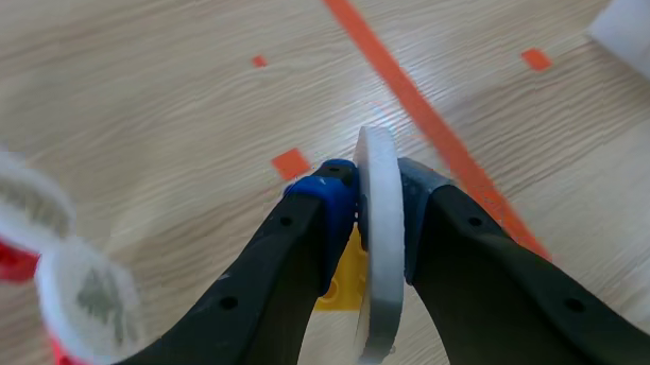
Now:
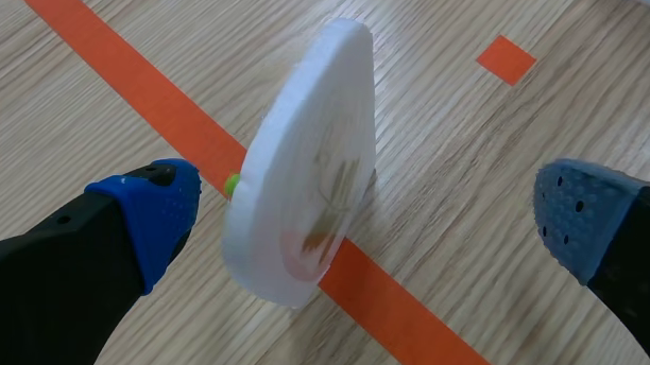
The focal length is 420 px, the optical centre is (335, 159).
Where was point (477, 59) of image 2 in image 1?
[521, 54]
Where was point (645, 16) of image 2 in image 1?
[616, 64]
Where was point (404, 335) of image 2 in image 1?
[449, 150]
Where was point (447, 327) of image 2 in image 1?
[470, 154]
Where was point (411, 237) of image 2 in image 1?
[464, 115]
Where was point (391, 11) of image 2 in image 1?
[483, 18]
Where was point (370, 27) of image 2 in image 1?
[469, 21]
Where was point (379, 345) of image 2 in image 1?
[436, 150]
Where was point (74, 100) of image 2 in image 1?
[306, 4]
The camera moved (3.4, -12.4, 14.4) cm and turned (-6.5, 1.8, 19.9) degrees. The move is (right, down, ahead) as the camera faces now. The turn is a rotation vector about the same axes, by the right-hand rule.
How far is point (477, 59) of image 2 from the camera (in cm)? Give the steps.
Same point in image 1: (521, 54)
Lens distortion: small
Without the rotation = (521, 54) rotated by (6.5, -1.8, -19.9) degrees = (457, -53)
Disparity in y = -53 - 59 = -112 px
Pixels from centre = -53 - 159 = -212 px
Depth = (focal length * move down - pixels from centre * move ahead) / disparity = (420 * (-12.4) - (-212) * 14.4) / (-112) = (-5208 - (-3052.8)) / (-112) = -2155.2 / (-112) = 19.2 cm
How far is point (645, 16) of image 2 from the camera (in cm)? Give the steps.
Same point in image 1: (616, 64)
Lens distortion: small
Without the rotation = (616, 64) rotated by (6.5, -1.8, -19.9) degrees = (551, -76)
Disparity in x = 551 - 645 = -94 px
Pixels from centre = 551 - 335 = 216 px
Depth = (focal length * move right - pixels from centre * move ahead) / disparity = (420 * 3.4 - 216 * 14.4) / (-94) = (1428 - 3110.4) / (-94) = -1682.4 / (-94) = 17.9 cm
